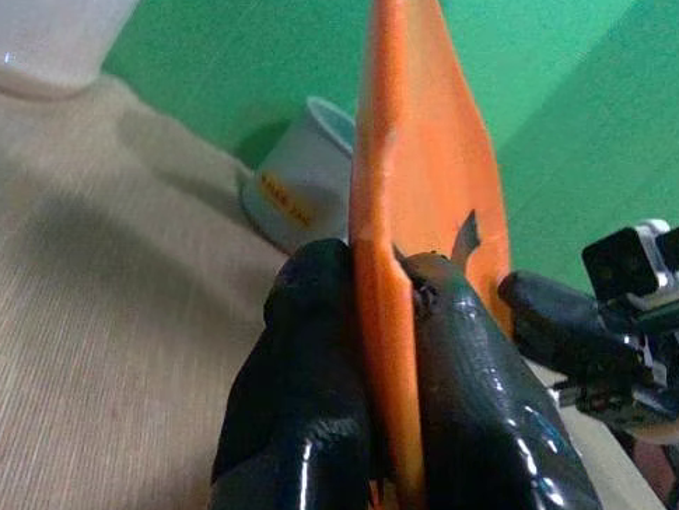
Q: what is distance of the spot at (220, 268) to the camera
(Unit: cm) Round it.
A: The camera is 31 centimetres from the spot at (220, 268).
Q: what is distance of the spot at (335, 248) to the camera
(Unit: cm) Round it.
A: The camera is 8 centimetres from the spot at (335, 248).
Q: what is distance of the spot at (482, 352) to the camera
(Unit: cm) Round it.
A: The camera is 6 centimetres from the spot at (482, 352).
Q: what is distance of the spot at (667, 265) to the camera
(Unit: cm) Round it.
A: The camera is 32 centimetres from the spot at (667, 265).
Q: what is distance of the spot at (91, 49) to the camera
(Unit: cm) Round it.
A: The camera is 30 centimetres from the spot at (91, 49).
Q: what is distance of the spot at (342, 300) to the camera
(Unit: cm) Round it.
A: The camera is 7 centimetres from the spot at (342, 300).
